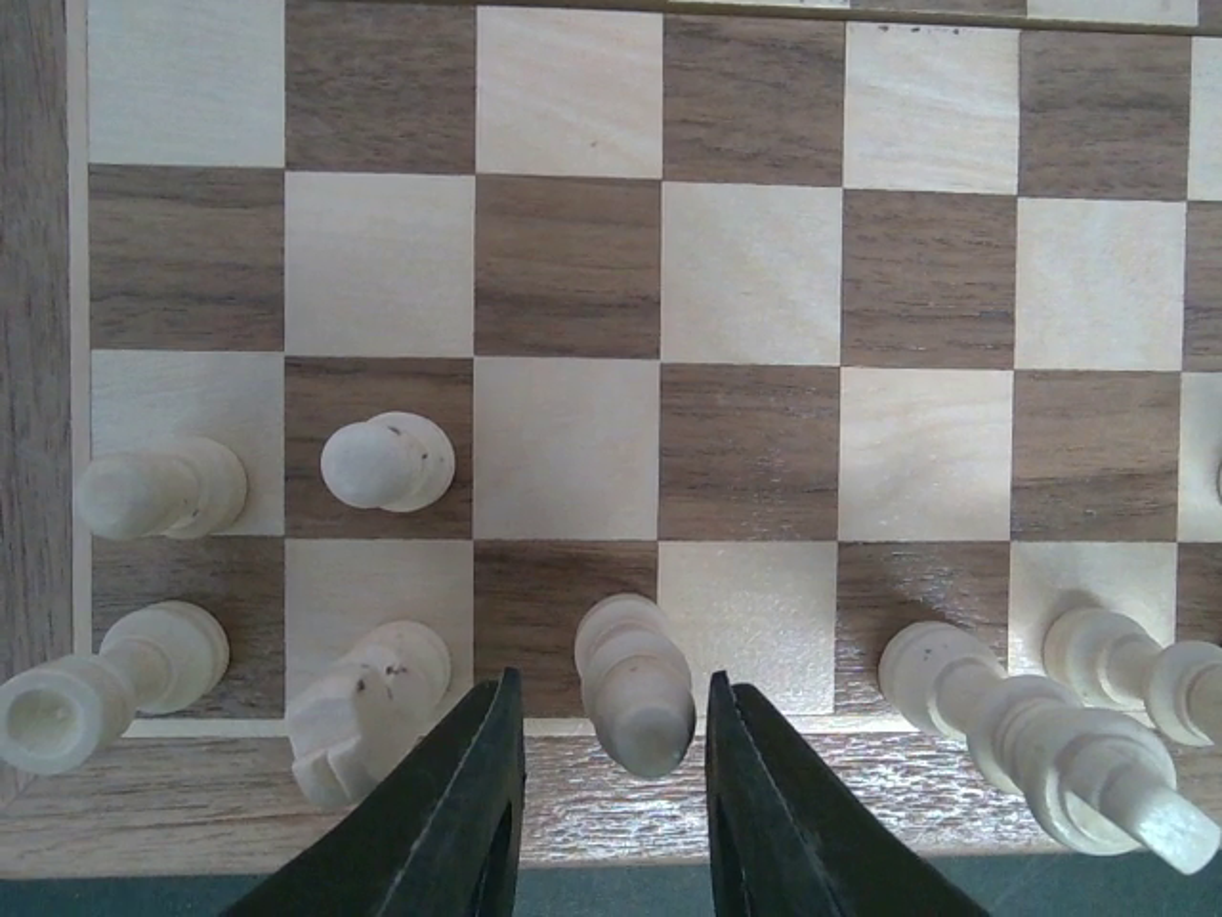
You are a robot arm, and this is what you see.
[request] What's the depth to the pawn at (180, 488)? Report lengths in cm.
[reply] about 10.4 cm
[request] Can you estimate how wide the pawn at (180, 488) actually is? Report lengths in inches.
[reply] about 0.5 in
